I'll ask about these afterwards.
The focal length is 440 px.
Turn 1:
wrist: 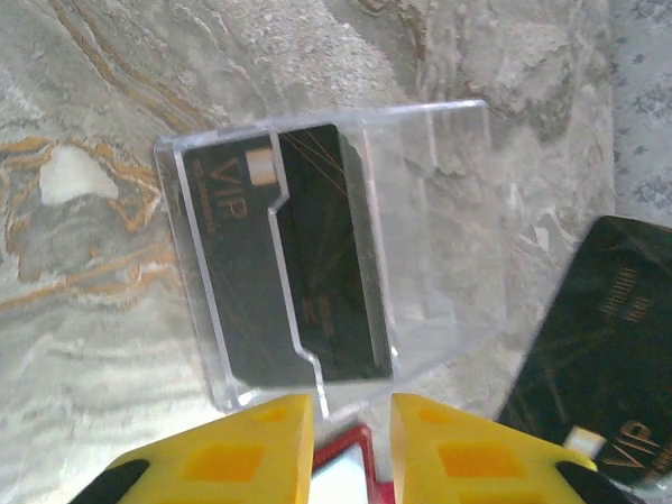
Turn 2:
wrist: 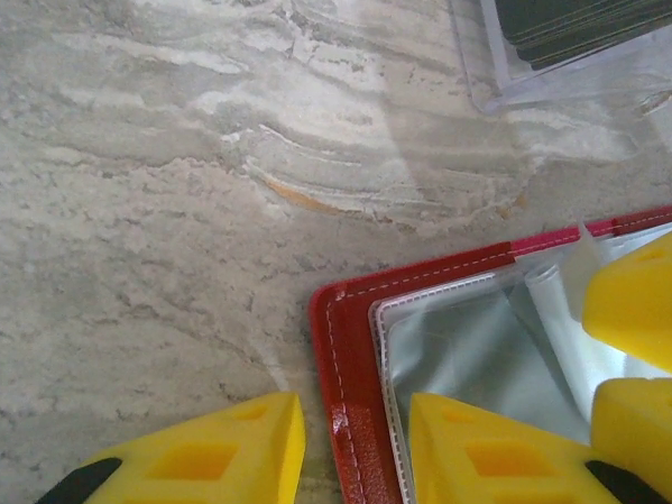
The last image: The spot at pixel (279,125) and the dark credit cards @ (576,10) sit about 2.9 inches from each other.
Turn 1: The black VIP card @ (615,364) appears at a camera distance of 4.9 inches.
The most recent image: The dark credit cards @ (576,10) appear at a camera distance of 4.0 inches.
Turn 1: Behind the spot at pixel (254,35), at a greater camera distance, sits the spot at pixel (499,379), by 6.2 inches.
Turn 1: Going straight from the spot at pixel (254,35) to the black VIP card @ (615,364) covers 6.9 inches.
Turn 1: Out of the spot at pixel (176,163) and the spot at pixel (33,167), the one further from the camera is the spot at pixel (176,163).
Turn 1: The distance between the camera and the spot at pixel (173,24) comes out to 6.2 inches.
